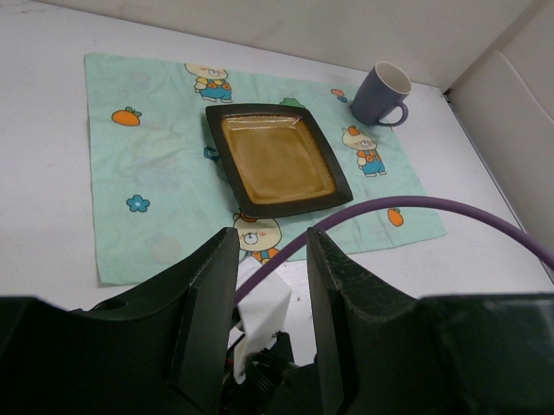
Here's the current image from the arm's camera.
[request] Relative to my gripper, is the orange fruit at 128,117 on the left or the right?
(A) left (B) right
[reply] A
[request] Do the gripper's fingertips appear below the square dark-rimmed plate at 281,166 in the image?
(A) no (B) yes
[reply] B
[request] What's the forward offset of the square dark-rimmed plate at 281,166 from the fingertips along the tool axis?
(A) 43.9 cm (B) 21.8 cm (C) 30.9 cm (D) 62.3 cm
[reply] C
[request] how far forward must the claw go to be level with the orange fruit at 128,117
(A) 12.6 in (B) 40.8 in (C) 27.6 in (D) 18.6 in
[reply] A
